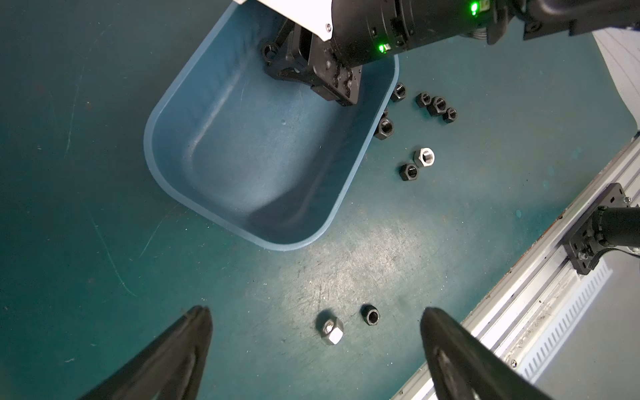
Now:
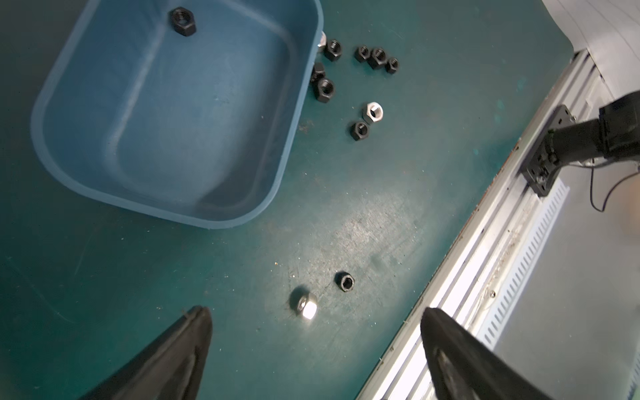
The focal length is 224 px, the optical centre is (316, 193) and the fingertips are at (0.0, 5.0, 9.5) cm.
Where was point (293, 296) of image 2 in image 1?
[320, 317]
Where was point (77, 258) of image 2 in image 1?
[147, 239]
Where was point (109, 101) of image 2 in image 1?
[198, 110]
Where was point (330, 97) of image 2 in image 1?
[387, 136]
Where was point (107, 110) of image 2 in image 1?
[195, 117]
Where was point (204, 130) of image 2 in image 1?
[268, 149]
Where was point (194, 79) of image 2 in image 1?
[269, 102]
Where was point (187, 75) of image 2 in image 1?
[263, 98]
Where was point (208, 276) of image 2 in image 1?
[249, 280]
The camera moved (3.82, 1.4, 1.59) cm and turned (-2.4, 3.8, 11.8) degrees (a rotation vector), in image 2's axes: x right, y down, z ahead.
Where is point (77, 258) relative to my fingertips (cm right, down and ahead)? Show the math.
In image 1: (147, 239)
Lens distortion: small
Corrected for the turn = (147, 239) rotated by (2.4, -3.8, -11.8) degrees = (138, 268)
Shift in x = 138 - 77 = 61 px
Pixels from centre = 138 - 316 = -178 px
Depth = (focal length · move right - pixels from centre · move ahead) / shift = (224 · 3.82 - (-178) · 1.59) / 61 = (855.68 - (-283.02)) / 61 = 1138.7 / 61 = 18.7 cm
Right of the camera ≈ -20.0 cm
Down from the camera ≈ 5.1 cm
From the fingertips = (right, down, depth) - fingertips = (-20.0, 5.1, 18.7) - (0.0, 5.0, 9.5) = (-20.0, 0.1, 9.2) cm
Between the fingers? no
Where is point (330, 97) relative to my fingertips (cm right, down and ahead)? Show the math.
In image 1: (387, 136)
Lens distortion: small
Corrected for the turn = (387, 136) rotated by (2.4, -3.8, -11.8) degrees = (358, 115)
Shift in x = 358 - 330 = 28 px
Pixels from centre = 358 - 316 = 42 px
Depth = (focal length · move right - pixels from centre · move ahead) / shift = (224 · 3.82 - 42 · 1.59) / 28 = (855.68 - 66.78) / 28 = 788.9 / 28 = 28.2 cm
Right of the camera ≈ 1.7 cm
Down from the camera ≈ -11.3 cm
From the fingertips = (right, down, depth) - fingertips = (1.7, -11.3, 28.2) - (0.0, 5.0, 9.5) = (1.7, -16.3, 18.7) cm
Between the fingers? no
